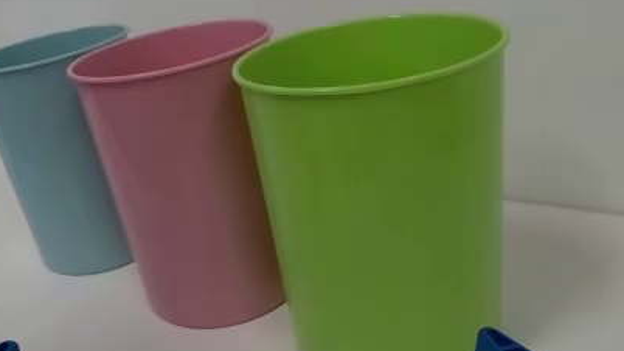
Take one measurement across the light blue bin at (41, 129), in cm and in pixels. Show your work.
Actual span ≈ 25.2 cm
Edges: (46, 36), (51, 267)
Span in the image = √((51 − 46)² + (267 − 36)²) = 231 px
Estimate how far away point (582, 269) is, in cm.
48.7
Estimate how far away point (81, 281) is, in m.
0.610
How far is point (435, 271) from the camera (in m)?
0.349
